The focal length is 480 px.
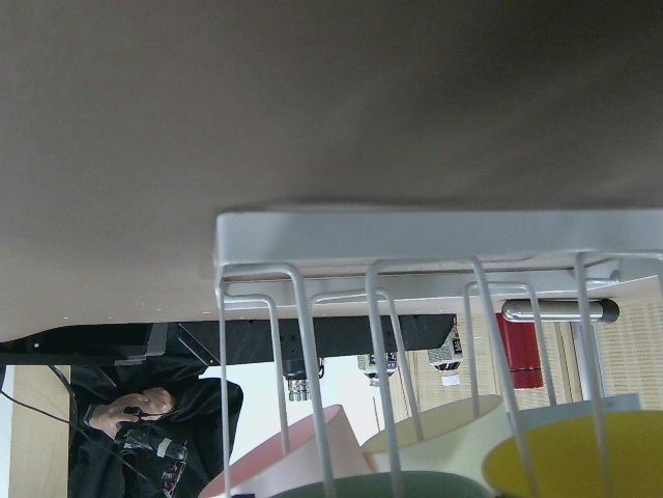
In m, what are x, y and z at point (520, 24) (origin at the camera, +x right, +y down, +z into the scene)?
(0.025, -0.030, 0.063)

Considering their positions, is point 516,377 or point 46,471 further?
point 46,471

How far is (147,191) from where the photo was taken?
11.4 cm

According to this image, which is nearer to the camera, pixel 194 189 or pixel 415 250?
pixel 194 189

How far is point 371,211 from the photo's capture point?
0.141m

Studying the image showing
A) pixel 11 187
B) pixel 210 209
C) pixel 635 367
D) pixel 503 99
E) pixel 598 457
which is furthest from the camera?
pixel 635 367

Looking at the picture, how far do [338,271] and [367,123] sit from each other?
0.164 m

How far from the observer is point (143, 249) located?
17.0 cm

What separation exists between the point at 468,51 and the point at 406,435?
223 mm

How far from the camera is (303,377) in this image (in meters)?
0.859

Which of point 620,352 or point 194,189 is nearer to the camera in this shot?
point 194,189

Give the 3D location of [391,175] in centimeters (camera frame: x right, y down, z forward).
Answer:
(1.4, -1.8, 11.6)

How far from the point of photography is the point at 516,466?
16.3cm

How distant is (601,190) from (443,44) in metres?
0.099

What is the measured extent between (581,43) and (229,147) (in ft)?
0.202

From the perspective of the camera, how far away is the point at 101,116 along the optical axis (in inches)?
3.08

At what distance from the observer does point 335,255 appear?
134 millimetres

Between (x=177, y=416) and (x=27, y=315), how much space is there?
1182 mm

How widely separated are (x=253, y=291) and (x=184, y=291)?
0.155 ft

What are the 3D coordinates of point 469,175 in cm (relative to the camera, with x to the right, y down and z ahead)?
(3.4, -1.9, 12.0)

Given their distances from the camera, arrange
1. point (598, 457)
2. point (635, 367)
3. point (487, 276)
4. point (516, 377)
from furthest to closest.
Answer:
point (635, 367)
point (516, 377)
point (487, 276)
point (598, 457)

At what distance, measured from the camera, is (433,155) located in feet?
0.344

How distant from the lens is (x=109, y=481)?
133.5cm
